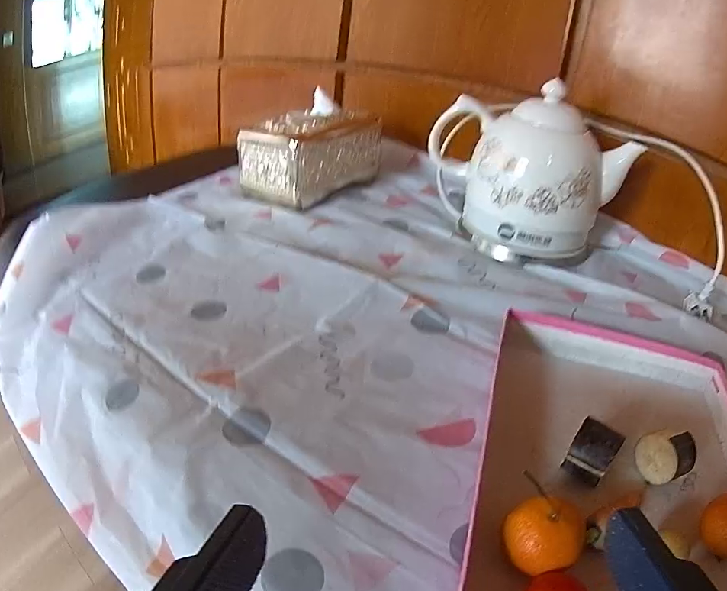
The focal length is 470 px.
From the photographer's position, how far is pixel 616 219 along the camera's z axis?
0.53 metres

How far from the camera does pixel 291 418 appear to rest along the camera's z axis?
0.28 metres

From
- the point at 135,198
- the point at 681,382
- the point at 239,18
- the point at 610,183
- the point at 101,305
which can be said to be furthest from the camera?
the point at 239,18

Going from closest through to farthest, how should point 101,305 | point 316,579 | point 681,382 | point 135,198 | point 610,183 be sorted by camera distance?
point 316,579, point 681,382, point 101,305, point 610,183, point 135,198

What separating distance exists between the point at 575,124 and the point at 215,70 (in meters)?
0.84

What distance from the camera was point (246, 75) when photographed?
897 millimetres

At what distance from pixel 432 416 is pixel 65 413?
0.856 feet

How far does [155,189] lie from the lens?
2.117 ft

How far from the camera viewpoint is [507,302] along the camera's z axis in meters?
0.38

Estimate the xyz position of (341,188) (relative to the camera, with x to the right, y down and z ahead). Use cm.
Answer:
(-3.2, -14.4, 62.0)

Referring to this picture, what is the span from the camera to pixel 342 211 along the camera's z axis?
1.831ft

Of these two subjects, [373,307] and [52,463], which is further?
[373,307]

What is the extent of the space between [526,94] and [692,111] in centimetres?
21.9

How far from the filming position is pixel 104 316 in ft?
1.20

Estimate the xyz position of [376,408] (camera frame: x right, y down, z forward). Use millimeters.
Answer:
(8, 70, 287)

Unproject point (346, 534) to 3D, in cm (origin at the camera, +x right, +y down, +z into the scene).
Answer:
(-1.1, 11.5, 20.7)

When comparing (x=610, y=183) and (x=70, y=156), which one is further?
(x=70, y=156)

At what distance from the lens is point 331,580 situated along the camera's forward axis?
0.19 meters

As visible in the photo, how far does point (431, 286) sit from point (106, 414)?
0.28m

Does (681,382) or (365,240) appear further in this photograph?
(365,240)

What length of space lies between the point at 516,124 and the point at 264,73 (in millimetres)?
611

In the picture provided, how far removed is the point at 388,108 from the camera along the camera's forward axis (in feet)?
2.34

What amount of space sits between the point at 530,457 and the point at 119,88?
8.288 feet
